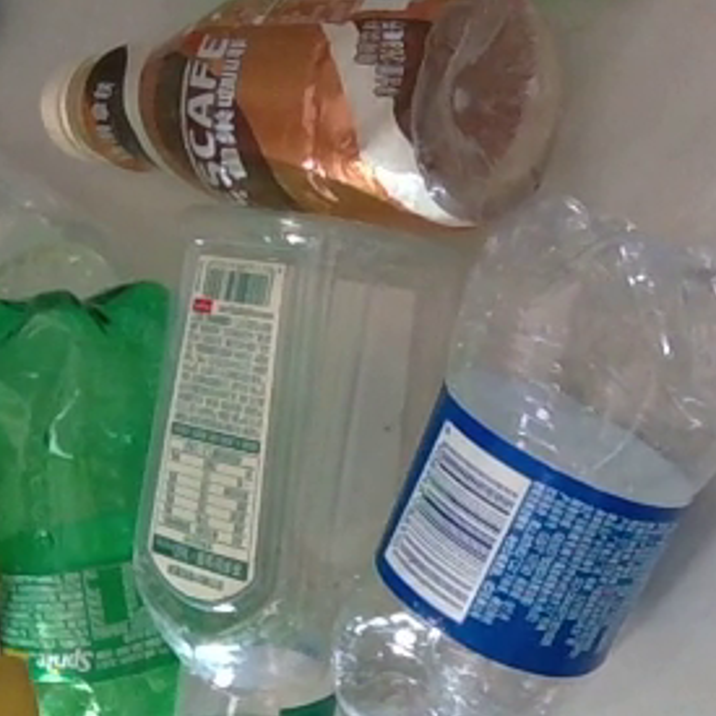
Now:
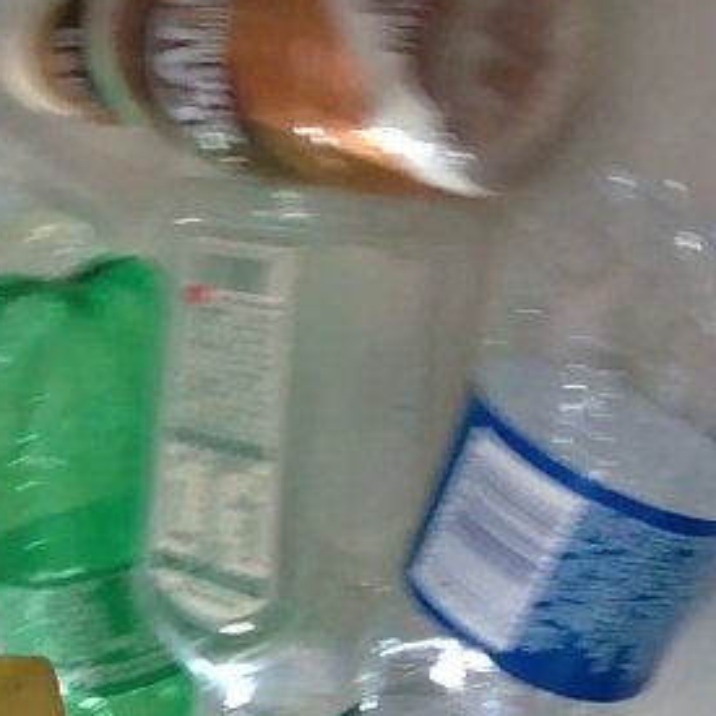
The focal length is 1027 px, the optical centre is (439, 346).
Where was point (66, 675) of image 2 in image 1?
[59, 661]
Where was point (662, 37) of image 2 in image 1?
[622, 101]
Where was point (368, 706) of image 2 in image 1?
[338, 687]
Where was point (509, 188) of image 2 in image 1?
[481, 220]
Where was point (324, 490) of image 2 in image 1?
[307, 482]
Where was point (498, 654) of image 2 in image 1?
[456, 625]
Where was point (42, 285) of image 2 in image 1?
[63, 301]
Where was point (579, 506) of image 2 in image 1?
[530, 488]
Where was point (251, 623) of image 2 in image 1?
[234, 603]
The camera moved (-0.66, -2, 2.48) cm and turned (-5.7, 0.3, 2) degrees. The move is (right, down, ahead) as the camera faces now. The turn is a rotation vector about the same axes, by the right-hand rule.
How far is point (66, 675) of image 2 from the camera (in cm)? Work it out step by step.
In image 1: (59, 661)
Lens distortion: small
Corrected for the turn = (59, 661) rotated by (5.7, -0.3, -2) degrees = (72, 565)
Disparity in y = 565 - 675 = -110 px
Pixels from centre = 565 - 346 = 219 px
Depth = (focal length * move down - pixels from centre * move ahead) / disparity = (1027 * (-2) - 219 * 2.48) / (-110) = (-2054 - 543.12) / (-110) = -2597.12 / (-110) = 23.6 cm
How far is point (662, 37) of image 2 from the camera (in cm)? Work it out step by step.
In image 1: (622, 101)
Lens distortion: small
Corrected for the turn = (622, 101) rotated by (5.7, -0.3, -2) degrees = (611, -16)
Disparity in y = -16 - 37 = -53 px
Pixels from centre = -16 - 346 = -362 px
Depth = (focal length * move down - pixels from centre * move ahead) / disparity = (1027 * (-2) - (-362) * 2.48) / (-53) = (-2054 - (-897.76)) / (-53) = -1156.24 / (-53) = 21.8 cm
